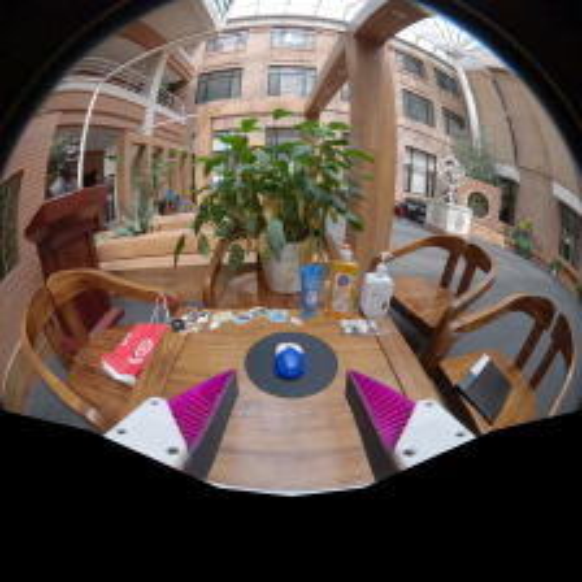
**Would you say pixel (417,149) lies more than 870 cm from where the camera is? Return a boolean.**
false

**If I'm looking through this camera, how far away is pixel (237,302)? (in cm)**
roughly 108.6 cm

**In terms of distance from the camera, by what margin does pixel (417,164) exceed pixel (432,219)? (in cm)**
roughly 84.8 cm

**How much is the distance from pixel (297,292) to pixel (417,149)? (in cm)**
roughly 761.1 cm

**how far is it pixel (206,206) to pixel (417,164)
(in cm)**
roughly 764.8 cm

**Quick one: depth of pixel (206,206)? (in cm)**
roughly 102.5 cm

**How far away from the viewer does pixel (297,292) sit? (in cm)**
roughly 112.6 cm

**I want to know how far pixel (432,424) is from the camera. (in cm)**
roughly 7.3 cm

